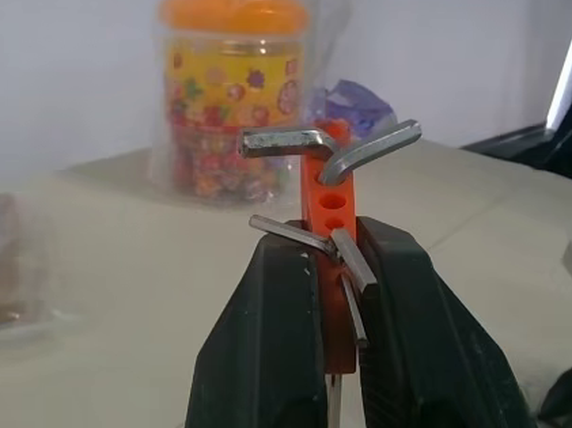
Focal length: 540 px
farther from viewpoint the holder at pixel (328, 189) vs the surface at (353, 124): surface at (353, 124)
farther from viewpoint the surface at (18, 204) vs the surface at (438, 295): surface at (18, 204)
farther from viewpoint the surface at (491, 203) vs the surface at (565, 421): surface at (491, 203)
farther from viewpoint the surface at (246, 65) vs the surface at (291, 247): surface at (246, 65)
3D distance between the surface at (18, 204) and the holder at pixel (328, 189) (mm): 450
